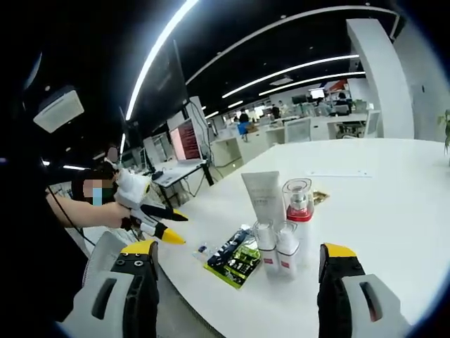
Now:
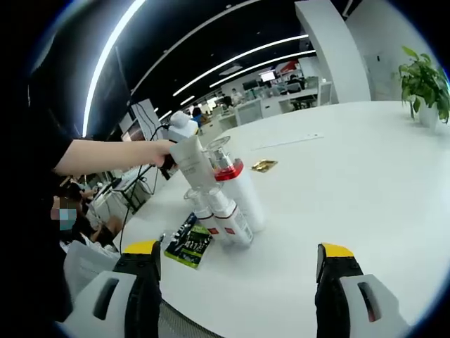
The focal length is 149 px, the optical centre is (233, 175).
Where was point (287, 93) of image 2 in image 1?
[336, 115]
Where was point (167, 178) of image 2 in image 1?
[211, 183]
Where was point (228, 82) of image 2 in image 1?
[278, 93]
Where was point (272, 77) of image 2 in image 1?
[321, 95]
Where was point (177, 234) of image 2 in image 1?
[221, 249]
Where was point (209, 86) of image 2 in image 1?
[259, 94]
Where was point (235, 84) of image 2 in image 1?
[284, 96]
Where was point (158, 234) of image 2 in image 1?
[198, 243]
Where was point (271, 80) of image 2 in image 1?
[320, 98]
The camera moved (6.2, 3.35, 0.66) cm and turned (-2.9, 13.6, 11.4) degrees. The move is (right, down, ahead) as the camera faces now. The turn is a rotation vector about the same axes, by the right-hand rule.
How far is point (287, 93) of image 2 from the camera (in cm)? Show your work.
Match in image 1: (336, 115)
Lens distortion: too large to triangulate
Estimated depth ≈ 252.2 cm
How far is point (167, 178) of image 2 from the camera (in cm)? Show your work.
Match in image 1: (211, 183)
Lens distortion: too large to triangulate
Estimated depth ≈ 90.5 cm
